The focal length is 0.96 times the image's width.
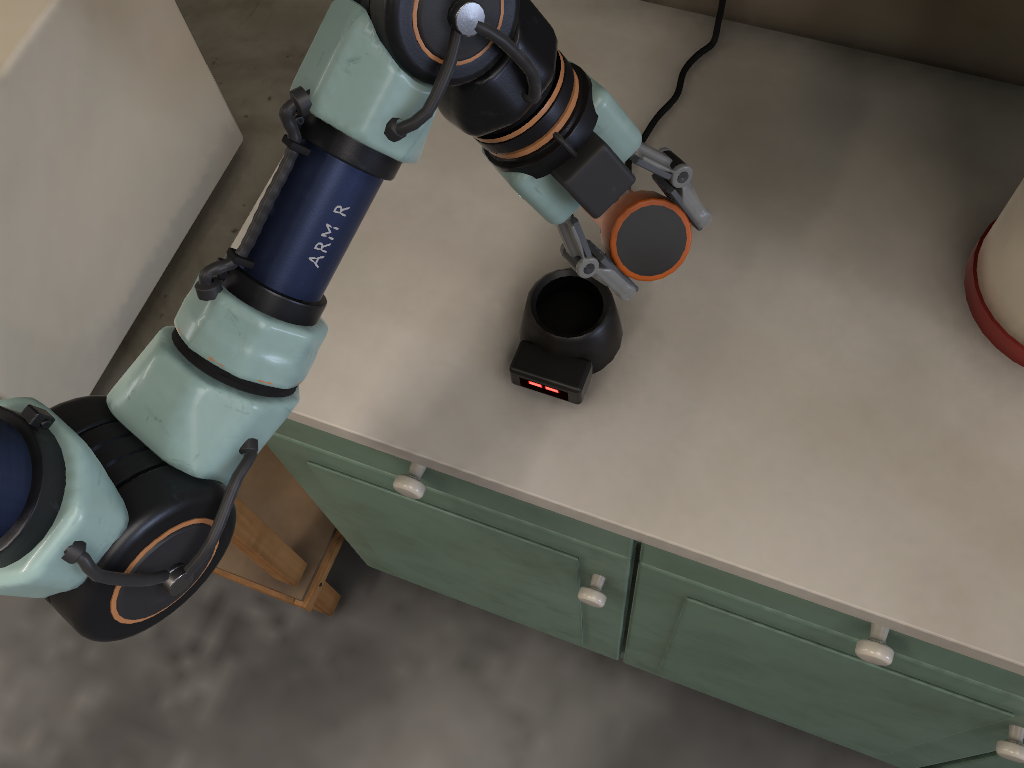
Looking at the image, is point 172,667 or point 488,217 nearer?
point 488,217

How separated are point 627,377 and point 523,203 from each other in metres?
0.188

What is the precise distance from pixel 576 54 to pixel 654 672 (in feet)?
2.744

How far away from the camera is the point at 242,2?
1.015m

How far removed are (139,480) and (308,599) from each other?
92.2 centimetres

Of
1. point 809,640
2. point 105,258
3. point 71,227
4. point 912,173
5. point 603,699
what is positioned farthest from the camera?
point 603,699

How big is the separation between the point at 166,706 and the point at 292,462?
0.673 m

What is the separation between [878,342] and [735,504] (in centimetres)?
17.9

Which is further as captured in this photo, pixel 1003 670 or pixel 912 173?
pixel 912 173

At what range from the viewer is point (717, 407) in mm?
760

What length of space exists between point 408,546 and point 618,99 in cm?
58.6

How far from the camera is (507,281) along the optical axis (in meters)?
0.822

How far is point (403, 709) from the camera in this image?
4.795 feet

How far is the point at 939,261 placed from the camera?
79.9 centimetres

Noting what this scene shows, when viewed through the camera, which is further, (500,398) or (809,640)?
(809,640)

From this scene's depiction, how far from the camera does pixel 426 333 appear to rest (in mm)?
807

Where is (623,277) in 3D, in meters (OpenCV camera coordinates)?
(0.071, -0.068, 0.627)

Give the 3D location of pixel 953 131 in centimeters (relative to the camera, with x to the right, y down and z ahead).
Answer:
(38.2, -21.8, 85.1)

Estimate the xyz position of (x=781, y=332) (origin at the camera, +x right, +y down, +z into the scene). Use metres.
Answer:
(0.215, -0.041, 0.783)

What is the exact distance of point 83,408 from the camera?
0.495 metres

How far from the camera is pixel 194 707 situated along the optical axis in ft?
4.876

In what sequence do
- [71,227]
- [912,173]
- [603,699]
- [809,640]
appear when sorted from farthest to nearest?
[603,699], [809,640], [912,173], [71,227]

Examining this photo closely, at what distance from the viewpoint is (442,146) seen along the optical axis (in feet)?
2.908
